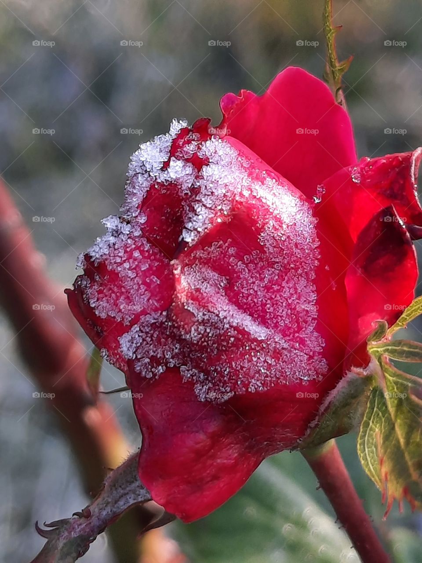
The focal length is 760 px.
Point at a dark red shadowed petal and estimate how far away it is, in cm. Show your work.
Pixel: (212, 438)
Endpoints: (140, 462), (330, 388)
Size in the image = √((330 - 140)² + (462 - 388)²) = 204 px
Real size ≈ 2.5 cm
Distance from the camera = focal length · real size / size in the image = 760 · 2.5 / 204 = 9.3 cm
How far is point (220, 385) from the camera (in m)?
0.091
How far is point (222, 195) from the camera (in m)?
0.089
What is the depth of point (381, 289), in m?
0.096
